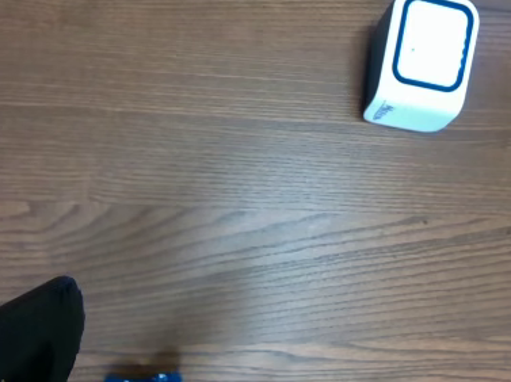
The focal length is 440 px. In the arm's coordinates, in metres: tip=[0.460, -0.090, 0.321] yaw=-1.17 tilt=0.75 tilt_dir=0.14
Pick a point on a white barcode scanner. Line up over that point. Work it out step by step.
White barcode scanner: pixel (424, 35)
Going straight down, the gripper lands at: (222, 275)
Gap right in the picture ≈ 0.169 m
Gap up in the picture ≈ 0.220 m
Picture right, in the arm's axes = (cos(yaw), sin(yaw)) = (cos(-1.17), sin(-1.17)) = (0.390, -0.921)
Picture up, in the arm's axes = (-sin(yaw), cos(yaw)) = (0.921, 0.390)
Move = gap right × picture right + gap up × picture up = 0.169 × (0.390, -0.921) + 0.220 × (0.921, 0.390) = (0.269, -0.070) m
Goal = tip + move = (0.460, -0.090) + (0.269, -0.070) = (0.729, -0.160) m
Length of the move = √(0.269² + (-0.070)²) = 0.278 m
Already lined up (within 0.02 m)? 0.278 ≥ 0.02, so no
